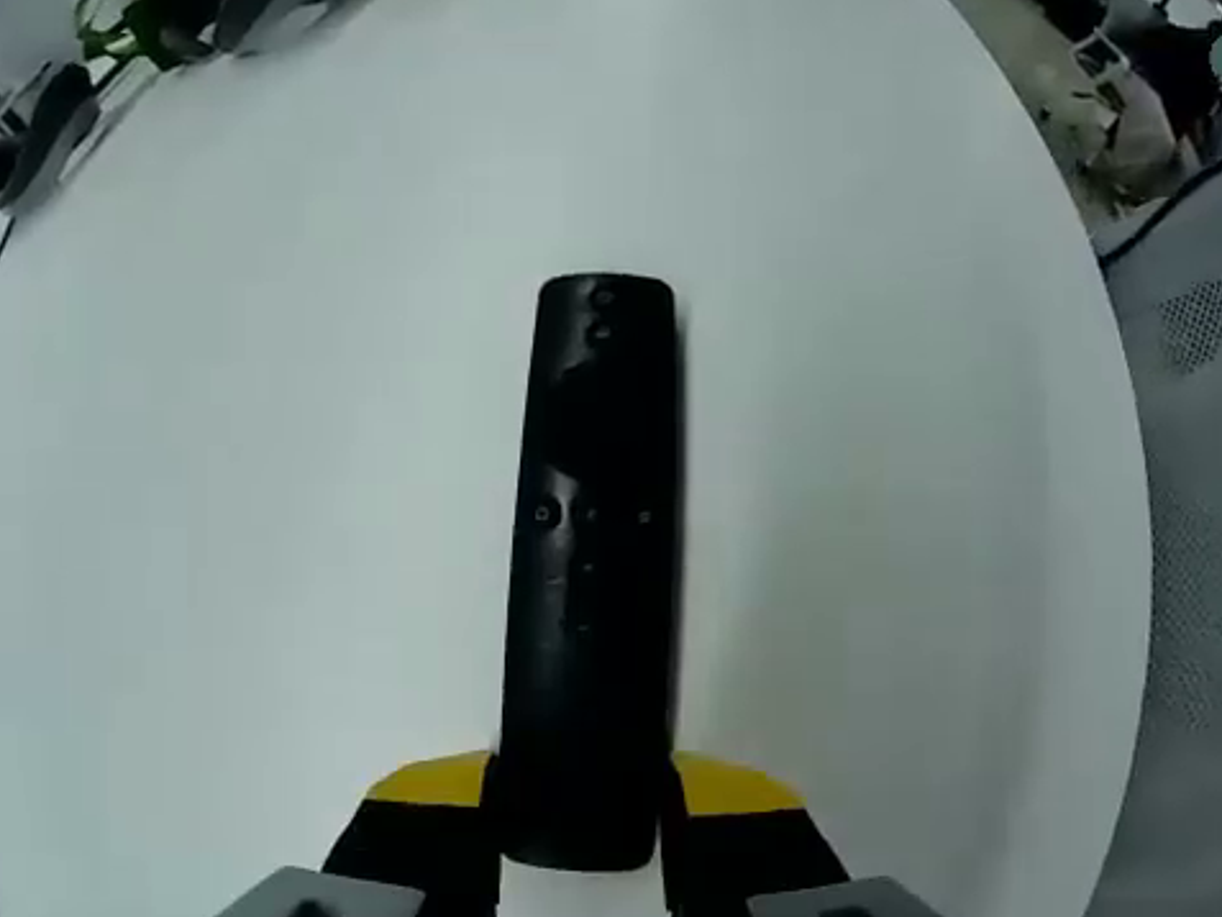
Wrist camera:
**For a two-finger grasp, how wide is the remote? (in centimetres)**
Somewhere near 3.8 centimeters.

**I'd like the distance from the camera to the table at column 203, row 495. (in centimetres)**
14.5 centimeters or so.

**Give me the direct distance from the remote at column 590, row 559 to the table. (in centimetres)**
I get 13.1 centimeters.

